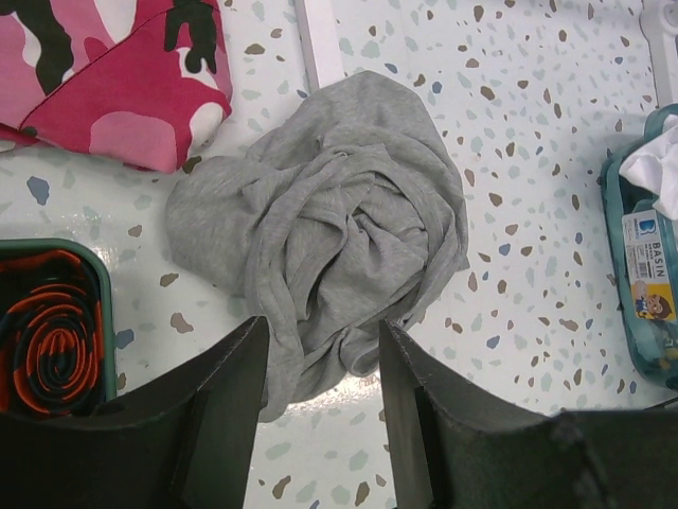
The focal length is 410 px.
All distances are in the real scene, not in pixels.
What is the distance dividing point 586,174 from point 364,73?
0.33 metres

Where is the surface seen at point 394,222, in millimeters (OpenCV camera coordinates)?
(41, -30, 352)

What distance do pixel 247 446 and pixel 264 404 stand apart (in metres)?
0.20

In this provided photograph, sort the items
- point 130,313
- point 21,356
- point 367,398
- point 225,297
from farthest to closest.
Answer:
point 367,398 > point 225,297 > point 130,313 > point 21,356

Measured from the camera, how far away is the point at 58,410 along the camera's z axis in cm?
24.8

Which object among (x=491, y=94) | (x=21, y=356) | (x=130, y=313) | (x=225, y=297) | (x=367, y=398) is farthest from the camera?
(x=491, y=94)

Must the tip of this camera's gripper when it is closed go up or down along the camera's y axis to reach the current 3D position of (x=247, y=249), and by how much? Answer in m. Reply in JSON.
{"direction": "up", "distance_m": 0.030}

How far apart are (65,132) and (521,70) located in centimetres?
49.0

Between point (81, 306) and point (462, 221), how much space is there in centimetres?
30.8

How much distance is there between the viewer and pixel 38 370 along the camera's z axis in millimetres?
252

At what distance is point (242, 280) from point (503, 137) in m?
0.35

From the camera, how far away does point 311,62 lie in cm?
38.1

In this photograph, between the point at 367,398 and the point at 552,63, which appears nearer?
the point at 367,398

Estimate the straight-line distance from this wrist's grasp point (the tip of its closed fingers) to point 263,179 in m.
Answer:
0.18

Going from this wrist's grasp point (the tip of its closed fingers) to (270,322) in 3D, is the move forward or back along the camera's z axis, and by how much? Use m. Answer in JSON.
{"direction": "forward", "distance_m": 0.154}

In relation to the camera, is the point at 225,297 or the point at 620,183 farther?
the point at 620,183

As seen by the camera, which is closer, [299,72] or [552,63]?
[299,72]

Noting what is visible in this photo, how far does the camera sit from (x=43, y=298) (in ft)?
0.80

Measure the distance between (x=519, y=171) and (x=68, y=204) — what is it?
1.477 ft

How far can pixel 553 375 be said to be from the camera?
0.46 metres

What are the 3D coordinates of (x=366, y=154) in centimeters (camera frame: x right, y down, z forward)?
(1.6, -8.2, 32.6)

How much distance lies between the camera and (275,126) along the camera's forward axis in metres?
0.37

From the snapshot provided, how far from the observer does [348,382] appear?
14.46 inches

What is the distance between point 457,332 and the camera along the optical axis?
1.373 feet

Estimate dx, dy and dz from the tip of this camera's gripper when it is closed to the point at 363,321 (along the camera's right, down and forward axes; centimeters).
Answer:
(2.4, 3.0, 20.7)

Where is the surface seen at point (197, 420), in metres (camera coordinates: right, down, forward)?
(-0.026, 0.029, 0.073)

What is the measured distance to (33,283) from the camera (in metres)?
0.26
